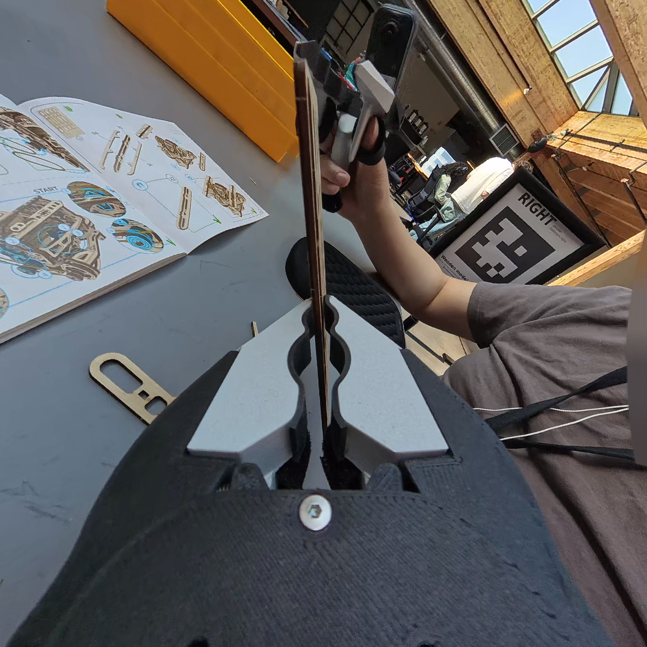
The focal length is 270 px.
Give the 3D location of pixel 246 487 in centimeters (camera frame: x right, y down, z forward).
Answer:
(-1.6, 3.4, 5.7)

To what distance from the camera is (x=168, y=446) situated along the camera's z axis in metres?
0.07

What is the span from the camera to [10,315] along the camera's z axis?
119 millimetres

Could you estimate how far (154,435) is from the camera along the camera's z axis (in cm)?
6.8

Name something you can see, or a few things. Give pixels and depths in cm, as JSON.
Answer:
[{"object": "thin wooden sheet", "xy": [310, 182], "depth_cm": 9.2}, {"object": "grey table", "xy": [210, 297], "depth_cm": 20.3}, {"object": "open instruction booklet", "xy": [105, 196], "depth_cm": 18.2}]

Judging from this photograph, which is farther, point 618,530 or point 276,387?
point 618,530

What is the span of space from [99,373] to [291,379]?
0.11 metres

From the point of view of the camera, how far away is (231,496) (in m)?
0.05

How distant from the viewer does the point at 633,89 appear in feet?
9.57

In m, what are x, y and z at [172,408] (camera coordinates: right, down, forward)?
(-0.042, 0.024, 0.075)

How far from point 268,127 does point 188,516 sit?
1.618 ft

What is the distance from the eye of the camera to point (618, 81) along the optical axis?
4332mm

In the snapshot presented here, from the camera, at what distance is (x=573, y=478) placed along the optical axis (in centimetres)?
24.4

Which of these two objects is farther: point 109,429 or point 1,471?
point 109,429

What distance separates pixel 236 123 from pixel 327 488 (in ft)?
1.62

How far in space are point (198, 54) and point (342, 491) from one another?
1.725 ft

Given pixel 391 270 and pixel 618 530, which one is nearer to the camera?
pixel 618 530

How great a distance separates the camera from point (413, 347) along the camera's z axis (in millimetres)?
2283
